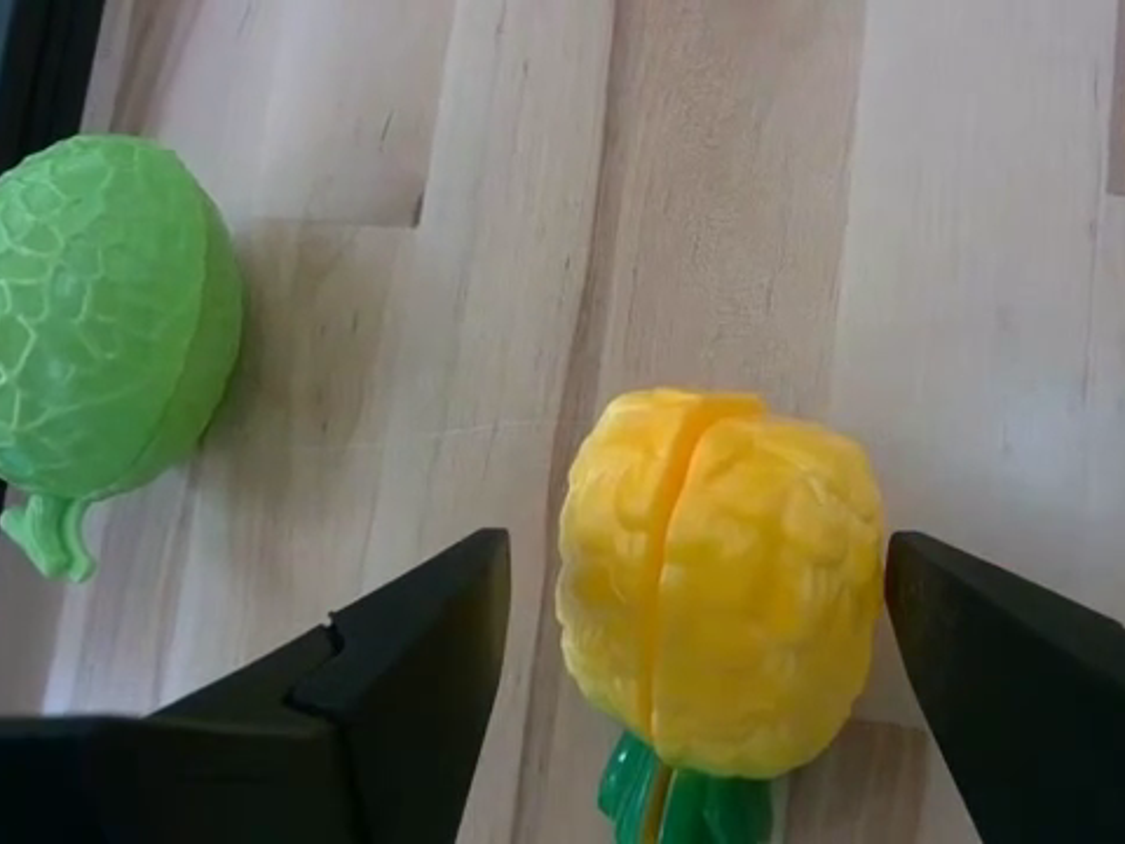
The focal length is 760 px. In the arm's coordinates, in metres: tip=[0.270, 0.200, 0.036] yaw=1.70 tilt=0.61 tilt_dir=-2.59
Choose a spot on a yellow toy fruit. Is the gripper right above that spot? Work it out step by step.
Yellow toy fruit: pixel (720, 582)
Spot straight below the gripper: (702, 560)
Gap right in the image ≈ 0.005 m
Gap up in the image ≈ -0.004 m
Image right, in the arm's axes = (cos(yaw), sin(yaw)) = (cos(1.70), sin(1.70)) = (-0.129, 0.992)
Image up, in the arm's axes = (-sin(yaw), cos(yaw)) = (-0.992, -0.129)
Move = gap right · image right + gap up · image up = 0.005 · (-0.129, 0.992) + (-0.004) · (-0.992, -0.129) = (0.003, 0.005) m
New position = tip + move = (0.270, 0.200) + (0.003, 0.005) = (0.273, 0.205) m
Distance to move = √(0.003² + 0.005²) = 0.006 m
Lined up (within 0.02 m)? 0.006 < 0.02, so yes
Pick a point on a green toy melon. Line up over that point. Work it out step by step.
Green toy melon: pixel (83, 317)
Spot straight below the gripper: (702, 560)
Gap right in the image ≈ -0.102 m
Gap up in the image ≈ 0.040 m
Image right, in the arm's axes = (cos(yaw), sin(yaw)) = (cos(1.70), sin(1.70)) = (-0.129, 0.992)
Image up, in the arm's axes = (-sin(yaw), cos(yaw)) = (-0.992, -0.129)
Move = gap right · image right + gap up · image up = -0.102 · (-0.129, 0.992) + 0.040 · (-0.992, -0.129) = (-0.027, -0.106) m
New position = tip + move = (0.270, 0.200) + (-0.027, -0.106) = (0.243, 0.094) m
Distance to move = √((-0.027)² + (-0.106)²) = 0.109 m
Lined up to begin with (within 0.02 m)? 0.109 ≥ 0.02, so no
